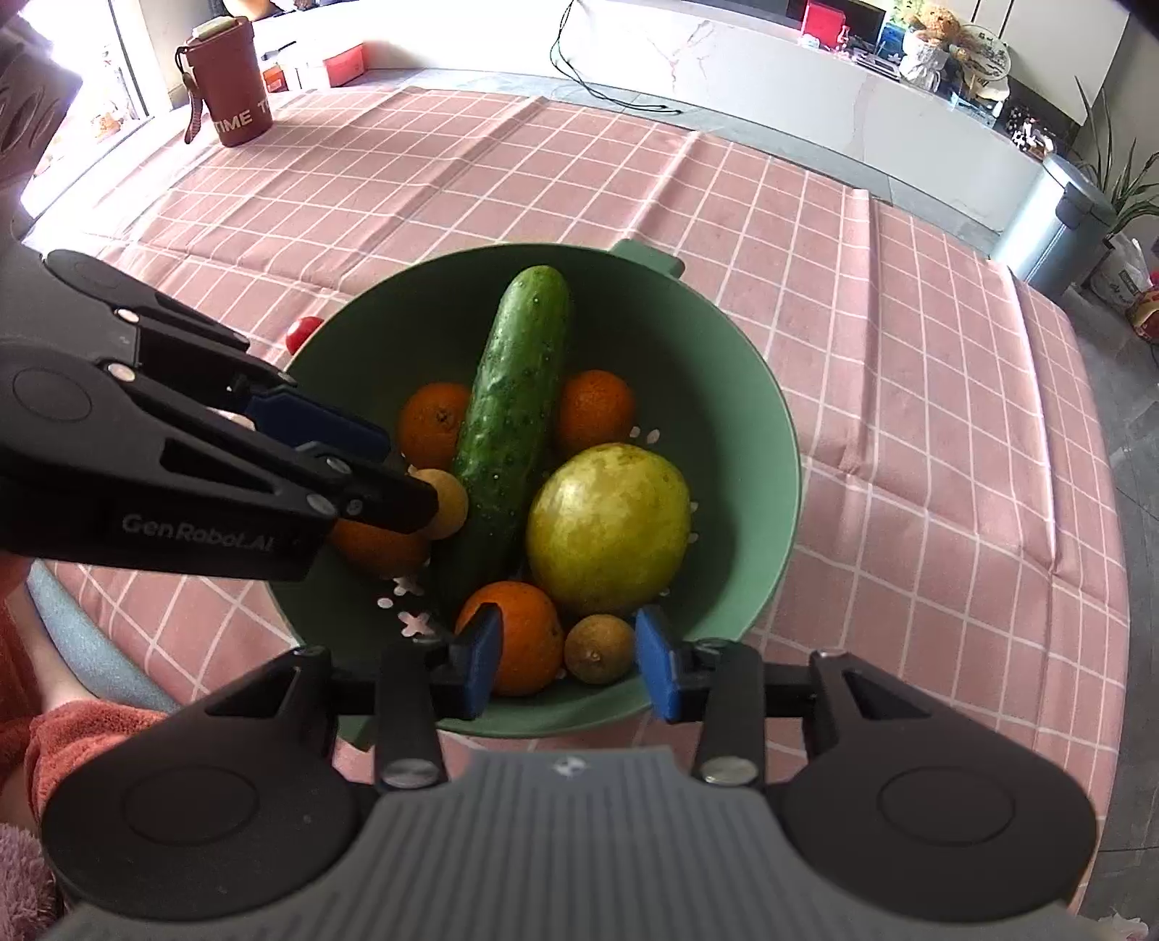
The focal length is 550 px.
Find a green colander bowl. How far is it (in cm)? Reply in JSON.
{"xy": [710, 403], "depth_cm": 22.2}
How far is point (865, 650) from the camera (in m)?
0.220
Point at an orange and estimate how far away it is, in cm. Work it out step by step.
Location: (533, 635)
Opposite edges: (484, 587), (548, 684)
Apparent size = sqrt((548 - 484)^2 + (684 - 587)^2) = 116 px
Real size ≈ 4.1 cm
Depth = focal length * real size / apparent size = 550 * 4.1 / 116 = 19.4 cm
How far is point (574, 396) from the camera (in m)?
0.225
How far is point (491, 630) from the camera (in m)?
0.117
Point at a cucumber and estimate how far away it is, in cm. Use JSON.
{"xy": [505, 433], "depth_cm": 20.1}
